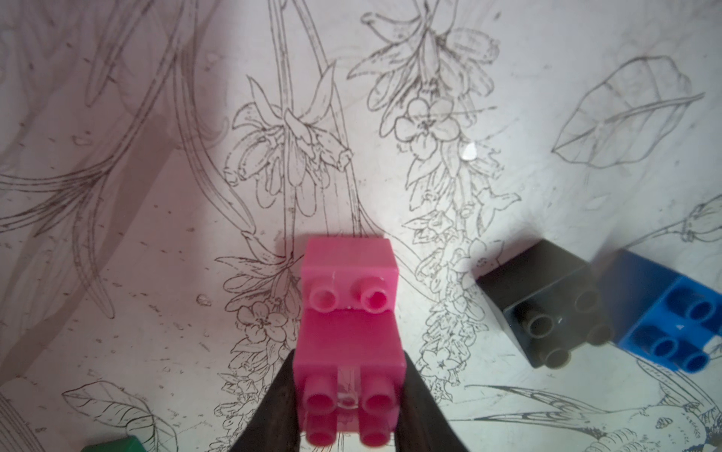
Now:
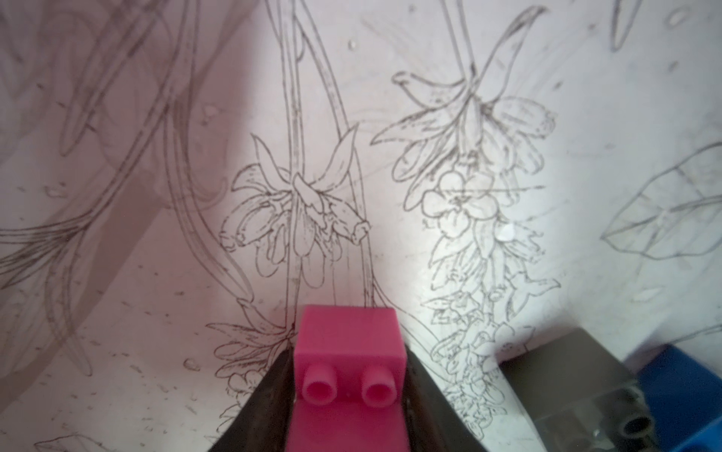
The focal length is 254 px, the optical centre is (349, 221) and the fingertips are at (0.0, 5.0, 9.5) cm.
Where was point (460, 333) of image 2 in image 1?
[439, 252]
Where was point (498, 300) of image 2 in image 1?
[469, 217]
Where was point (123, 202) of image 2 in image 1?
[140, 146]
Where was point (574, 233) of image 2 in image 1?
[527, 148]
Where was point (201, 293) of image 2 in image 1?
[209, 228]
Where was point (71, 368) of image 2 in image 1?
[96, 312]
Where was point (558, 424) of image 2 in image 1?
[525, 313]
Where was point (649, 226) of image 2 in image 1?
[590, 137]
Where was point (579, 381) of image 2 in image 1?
[541, 275]
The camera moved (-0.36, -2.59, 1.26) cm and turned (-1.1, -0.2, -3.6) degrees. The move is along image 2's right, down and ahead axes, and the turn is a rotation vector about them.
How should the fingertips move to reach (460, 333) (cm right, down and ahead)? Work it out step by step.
Match in image 1: (439, 252)
Lens distortion: small
With the camera's turn undone = (439, 252) rotated by (1.1, 0.2, 3.6) degrees = (438, 253)
Shift in y = 253 - 333 = -80 px
Pixels from centre = 253 - 221 = 32 px
Depth = (focal length * move down - pixels from centre * move ahead) / shift = (254 * (-2.59) - 32 * 1.26) / (-80) = (-657.86 - 40.32) / (-80) = -698.18 / (-80) = 8.7 cm
Right of the camera ~ 3.8 cm
Down from the camera ~ 3.6 cm
Offset = (right, down, depth) - fingertips = (3.8, 3.6, 8.7) - (0.0, 5.0, 9.5) = (3.8, -1.4, -0.8) cm
Between the fingers? maybe
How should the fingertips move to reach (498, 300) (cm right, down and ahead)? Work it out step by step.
Match in image 1: (469, 217)
Lens distortion: small
With the camera's turn undone = (469, 217) rotated by (1.1, 0.2, 3.6) degrees = (470, 220)
Shift in y = 220 - 300 = -80 px
Pixels from centre = 220 - 221 = -1 px
Depth = (focal length * move down - pixels from centre * move ahead) / shift = (254 * (-2.59) - (-1) * 1.26) / (-80) = (-657.86 - (-1.26)) / (-80) = -656.6 / (-80) = 8.2 cm
Right of the camera ~ 4.8 cm
Down from the camera ~ 2.4 cm
Offset = (right, down, depth) - fingertips = (4.8, 2.4, 8.2) - (0.0, 5.0, 9.5) = (4.8, -2.6, -1.3) cm
Between the fingers? no
